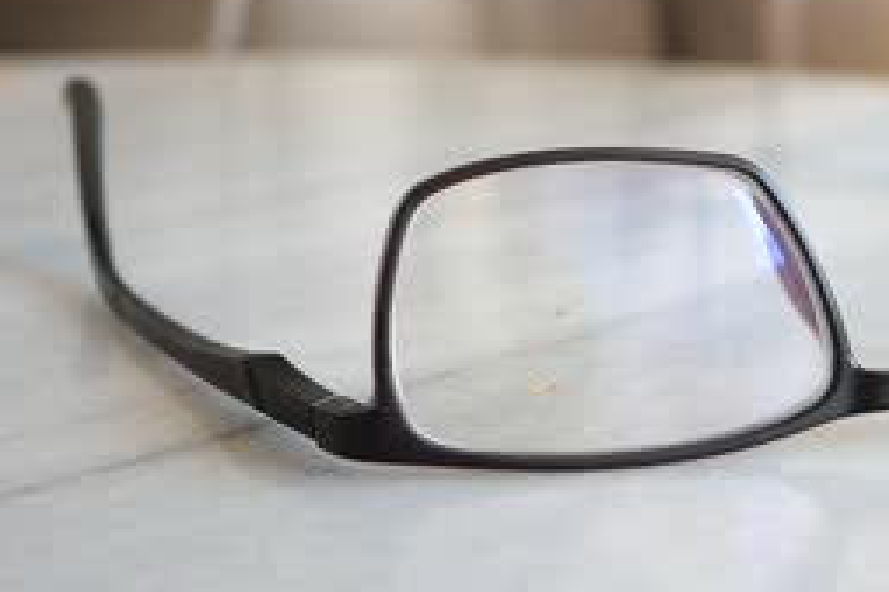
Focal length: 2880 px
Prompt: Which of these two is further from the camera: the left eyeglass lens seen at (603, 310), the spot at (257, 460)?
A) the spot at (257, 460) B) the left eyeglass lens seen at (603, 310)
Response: B

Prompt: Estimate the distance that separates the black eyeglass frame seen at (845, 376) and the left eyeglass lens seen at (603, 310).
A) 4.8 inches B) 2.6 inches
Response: B

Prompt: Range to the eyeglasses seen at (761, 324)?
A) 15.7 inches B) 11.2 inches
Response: A

